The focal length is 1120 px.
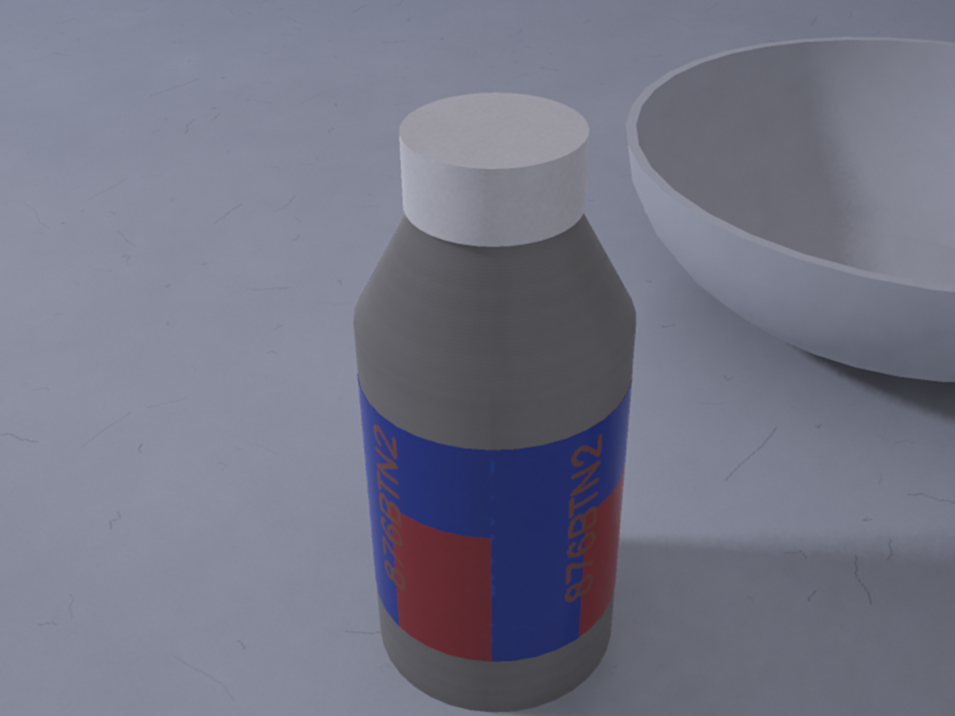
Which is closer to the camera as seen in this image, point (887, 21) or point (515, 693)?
point (515, 693)

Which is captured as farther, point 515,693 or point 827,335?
point 827,335

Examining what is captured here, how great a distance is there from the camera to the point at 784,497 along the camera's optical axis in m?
0.27

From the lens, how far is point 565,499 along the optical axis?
7.60 inches

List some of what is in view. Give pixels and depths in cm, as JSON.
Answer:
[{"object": "bottle", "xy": [494, 407], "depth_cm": 17.8}]

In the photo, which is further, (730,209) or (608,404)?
(730,209)

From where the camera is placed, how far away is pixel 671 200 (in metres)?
0.29

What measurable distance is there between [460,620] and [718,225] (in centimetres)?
12.3

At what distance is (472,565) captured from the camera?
0.651 feet

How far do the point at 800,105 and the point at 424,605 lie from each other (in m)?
0.26

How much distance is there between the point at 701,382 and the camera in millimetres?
311

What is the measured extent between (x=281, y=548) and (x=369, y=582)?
0.02 metres

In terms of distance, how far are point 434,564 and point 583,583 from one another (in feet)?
0.10

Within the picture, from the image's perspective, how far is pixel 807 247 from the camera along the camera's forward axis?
0.36 meters

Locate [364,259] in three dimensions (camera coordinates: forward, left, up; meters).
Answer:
(0.370, 0.037, 0.033)

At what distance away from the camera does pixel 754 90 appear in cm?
38.3

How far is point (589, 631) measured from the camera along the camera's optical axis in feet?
0.72

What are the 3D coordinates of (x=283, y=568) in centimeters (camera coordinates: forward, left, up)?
(25.4, 4.4, -4.8)
